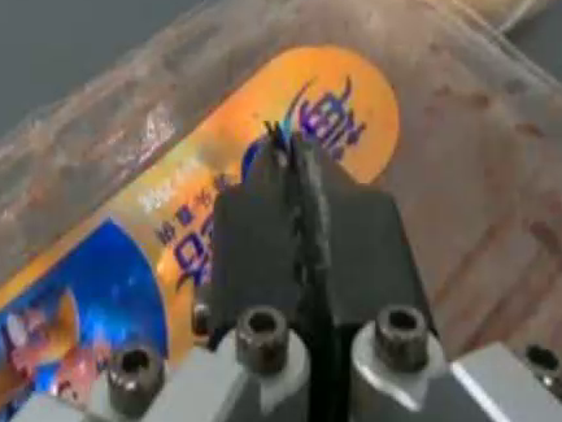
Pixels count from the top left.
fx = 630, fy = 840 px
Input: What's the depth to the spot at <13, 81>, in mm?
Output: 221
Input: distance from the point located at <131, 270> to the spot at <157, 297>, in mm?
Output: 7
Input: Give the depth of the spot at <27, 344> relative to the camera. Use mm.
Output: 123
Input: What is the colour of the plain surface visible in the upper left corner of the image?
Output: Dark grey.
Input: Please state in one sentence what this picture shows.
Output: The picture shows a close view of a dark two-fingered gripper positioned over a clear plastic package with an orange and blue label.
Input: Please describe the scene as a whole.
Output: A gripper with dark fingers and light grey mounts fastened by metal bolts extends from the bottom of the view. Beyond it is a transparent plastic package with brownish-red marks or contents, bearing an orange label with blue and white lettering and a blue illustrated area. A plain grey surface is visible around the package at the top of the image.
